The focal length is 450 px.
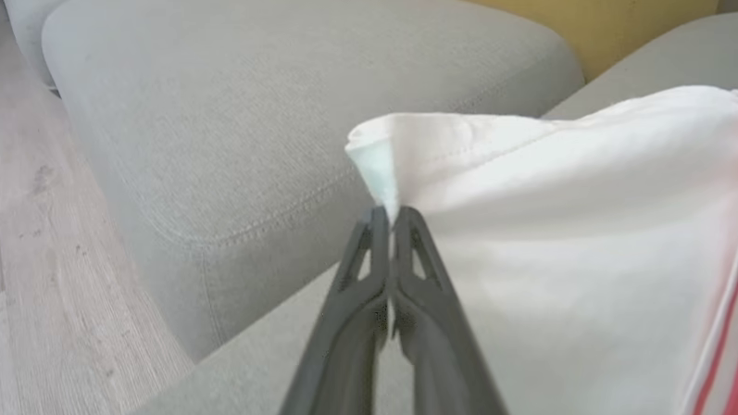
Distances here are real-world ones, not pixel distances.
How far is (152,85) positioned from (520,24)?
48.8 centimetres

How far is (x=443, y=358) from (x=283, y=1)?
2.486ft

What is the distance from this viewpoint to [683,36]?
471 millimetres

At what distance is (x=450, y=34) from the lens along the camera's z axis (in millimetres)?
551

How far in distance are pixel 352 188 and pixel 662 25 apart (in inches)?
19.62

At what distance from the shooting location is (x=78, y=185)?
1091mm

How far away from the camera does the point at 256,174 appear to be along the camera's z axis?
41.4 centimetres

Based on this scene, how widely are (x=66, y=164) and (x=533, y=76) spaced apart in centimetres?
117.0

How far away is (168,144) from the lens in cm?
47.2

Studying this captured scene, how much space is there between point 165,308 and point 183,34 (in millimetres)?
436

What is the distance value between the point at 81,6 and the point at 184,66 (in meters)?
0.60

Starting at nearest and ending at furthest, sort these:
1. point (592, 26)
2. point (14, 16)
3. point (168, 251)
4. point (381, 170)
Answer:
1. point (381, 170)
2. point (168, 251)
3. point (592, 26)
4. point (14, 16)

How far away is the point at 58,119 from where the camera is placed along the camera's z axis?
137.0cm

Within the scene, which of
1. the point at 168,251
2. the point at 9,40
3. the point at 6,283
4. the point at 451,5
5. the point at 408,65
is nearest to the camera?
the point at 168,251

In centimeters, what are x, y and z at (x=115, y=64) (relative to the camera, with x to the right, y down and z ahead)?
(-37.2, -21.0, 66.4)

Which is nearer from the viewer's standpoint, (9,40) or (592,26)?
(592,26)

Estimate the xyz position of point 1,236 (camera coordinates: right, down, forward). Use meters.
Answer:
(-0.793, 0.063, 0.991)

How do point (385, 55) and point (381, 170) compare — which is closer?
point (381, 170)

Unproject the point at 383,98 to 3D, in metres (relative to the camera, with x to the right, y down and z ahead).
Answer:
(0.016, -0.114, 0.470)

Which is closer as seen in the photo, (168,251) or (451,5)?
(168,251)

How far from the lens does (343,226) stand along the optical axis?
1.371 feet

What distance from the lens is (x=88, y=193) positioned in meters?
1.06

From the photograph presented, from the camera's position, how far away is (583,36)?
1.962 ft
